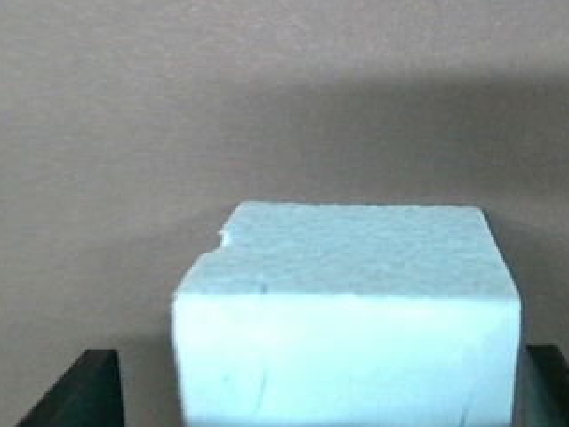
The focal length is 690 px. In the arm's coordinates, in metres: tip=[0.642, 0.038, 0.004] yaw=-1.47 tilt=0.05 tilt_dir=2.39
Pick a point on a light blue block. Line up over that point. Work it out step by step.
Light blue block: at (349, 333)
Spot straight below the gripper: (325, 392)
Error right in the image ≈ 0.010 m
Error up in the image ≈ 0.036 m
Image right, in the arm's axes = (cos(yaw), sin(yaw)) = (cos(-1.47), sin(-1.47)) = (0.101, -0.995)
Image up, in the arm's axes = (-sin(yaw), cos(yaw)) = (0.995, 0.101)
Move = error right · image right + error up · image up = 0.010 · (0.101, -0.995) + 0.036 · (0.995, 0.101) = (0.037, -0.006) m
New position = tip + move = (0.642, 0.038) + (0.037, -0.006) = (0.679, 0.032) m
Length of the move = √(0.037² + (-0.006)²) = 0.037 m
Already lined up (within 0.02 m)? 0.037 ≥ 0.02, so no
